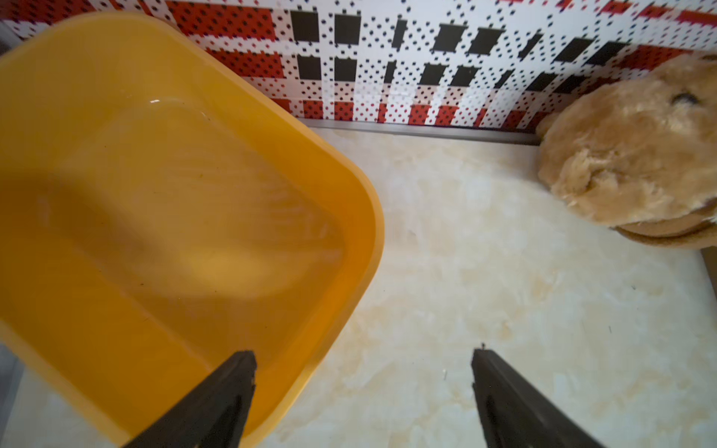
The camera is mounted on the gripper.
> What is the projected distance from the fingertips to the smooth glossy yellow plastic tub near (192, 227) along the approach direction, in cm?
11.1 centimeters.
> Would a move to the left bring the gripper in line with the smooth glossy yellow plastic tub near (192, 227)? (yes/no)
Yes.
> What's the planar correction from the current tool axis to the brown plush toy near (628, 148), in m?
Right by 0.177 meters, up by 0.054 meters.
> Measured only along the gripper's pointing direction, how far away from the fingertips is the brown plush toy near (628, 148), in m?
0.106 meters.
